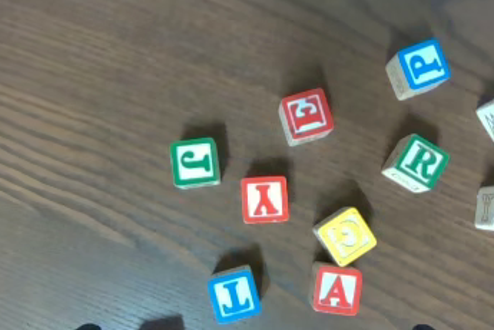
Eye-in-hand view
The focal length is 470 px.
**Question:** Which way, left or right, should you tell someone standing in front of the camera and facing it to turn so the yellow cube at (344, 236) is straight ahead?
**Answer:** Left.

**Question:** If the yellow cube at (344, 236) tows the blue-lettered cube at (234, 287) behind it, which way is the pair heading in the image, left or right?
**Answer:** Right.

